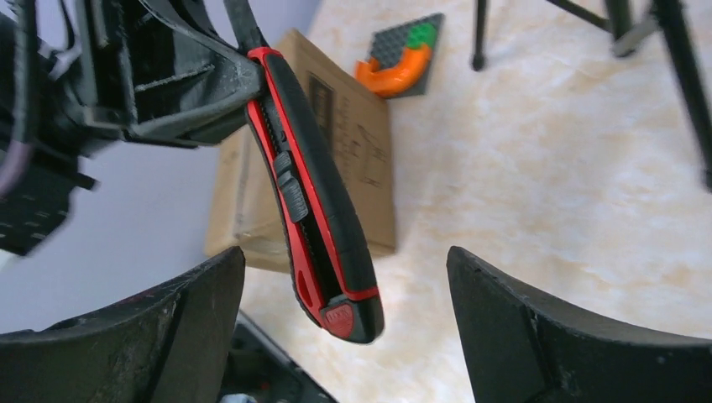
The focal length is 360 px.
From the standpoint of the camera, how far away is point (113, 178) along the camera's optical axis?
640 millimetres

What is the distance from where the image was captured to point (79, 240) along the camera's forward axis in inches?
24.74

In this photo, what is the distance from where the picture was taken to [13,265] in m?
0.576

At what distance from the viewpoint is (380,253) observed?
454mm

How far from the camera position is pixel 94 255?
0.649 meters

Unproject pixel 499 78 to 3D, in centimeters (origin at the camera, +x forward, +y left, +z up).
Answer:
(44.1, -17.6, 15.3)

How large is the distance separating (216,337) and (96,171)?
0.652 metres

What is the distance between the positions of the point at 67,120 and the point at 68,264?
518mm

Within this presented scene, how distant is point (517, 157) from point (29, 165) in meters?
0.430

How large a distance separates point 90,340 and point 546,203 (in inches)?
15.26

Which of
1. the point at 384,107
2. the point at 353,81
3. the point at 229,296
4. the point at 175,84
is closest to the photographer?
the point at 229,296

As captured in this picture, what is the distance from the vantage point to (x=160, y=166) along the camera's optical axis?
0.689 metres

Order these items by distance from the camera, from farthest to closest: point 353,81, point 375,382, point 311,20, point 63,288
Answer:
1. point 311,20
2. point 63,288
3. point 353,81
4. point 375,382

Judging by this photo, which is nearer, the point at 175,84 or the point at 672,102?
the point at 175,84

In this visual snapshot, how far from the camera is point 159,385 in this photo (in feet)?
0.273

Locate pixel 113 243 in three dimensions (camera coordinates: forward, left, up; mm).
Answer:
(665, 449, -72)

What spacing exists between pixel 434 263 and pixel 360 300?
0.302 m

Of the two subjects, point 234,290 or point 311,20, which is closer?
point 234,290

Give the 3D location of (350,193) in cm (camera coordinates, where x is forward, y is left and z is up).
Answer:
(42.0, 0.7, 1.2)

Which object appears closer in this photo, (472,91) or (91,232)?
(472,91)

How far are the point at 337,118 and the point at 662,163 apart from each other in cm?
32.4

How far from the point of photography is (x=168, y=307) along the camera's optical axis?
3.50 inches

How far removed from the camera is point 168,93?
19.4cm
